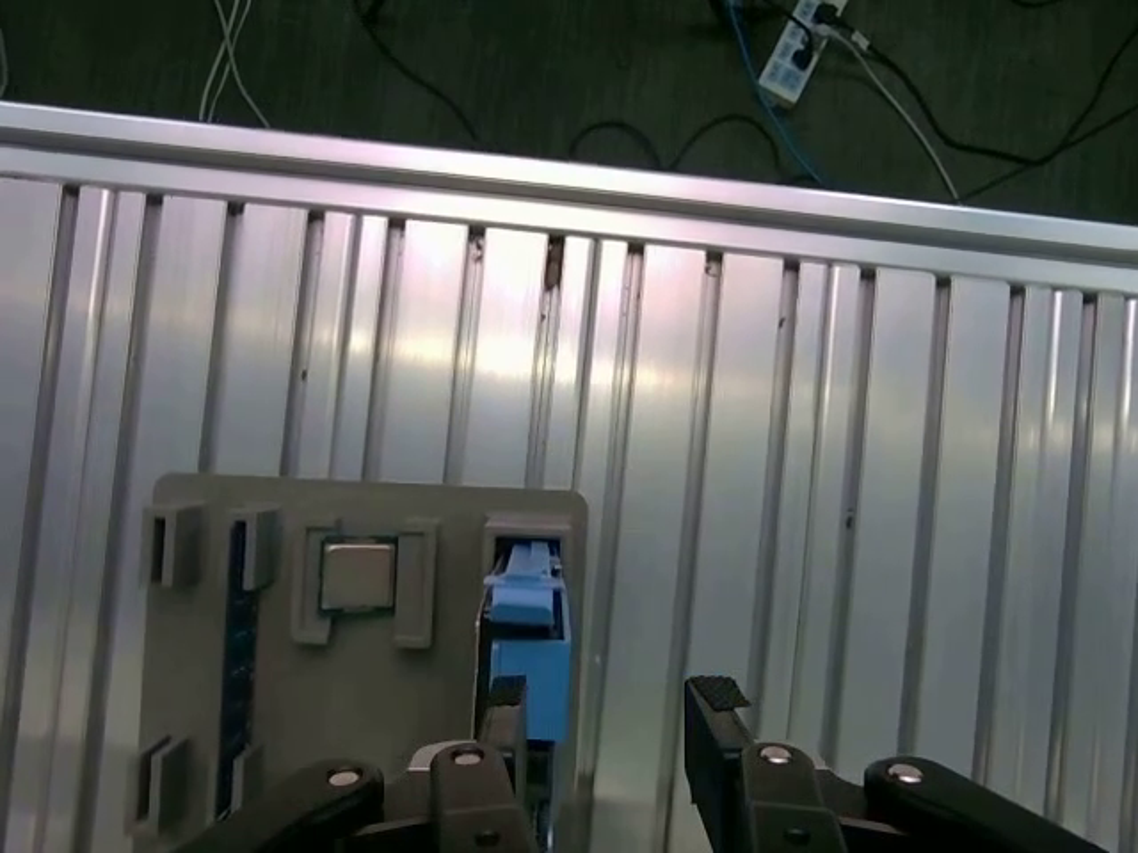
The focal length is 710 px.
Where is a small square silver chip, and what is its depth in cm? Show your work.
Location: (358, 573)
Opposite edges: (323, 574), (394, 578)
Size in pixels = √((394 − 323)² + (578 − 574)²) = 71 px
Actual size ≈ 3.2 cm
Distance from the camera = focal length × actual size ÷ size in pixels = 710 × 3.2 ÷ 71 = 32.0 cm
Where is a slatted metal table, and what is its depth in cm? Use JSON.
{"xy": [852, 446], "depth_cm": 36.0}
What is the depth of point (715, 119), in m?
1.21
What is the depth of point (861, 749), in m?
0.35
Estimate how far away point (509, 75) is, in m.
1.20
